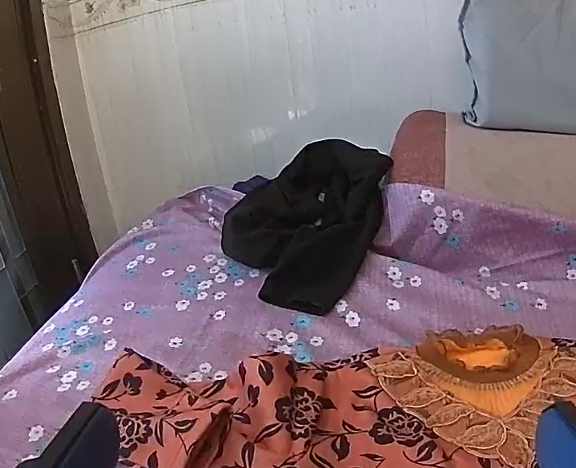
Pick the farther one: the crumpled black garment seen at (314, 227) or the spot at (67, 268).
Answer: the spot at (67, 268)
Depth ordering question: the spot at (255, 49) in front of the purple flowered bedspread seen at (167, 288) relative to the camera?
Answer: no
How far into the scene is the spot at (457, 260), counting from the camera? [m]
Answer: ~0.774 m
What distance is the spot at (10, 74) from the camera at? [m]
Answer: ~1.010 m
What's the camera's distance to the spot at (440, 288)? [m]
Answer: ~0.706 m
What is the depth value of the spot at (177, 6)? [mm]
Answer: ~1059 mm
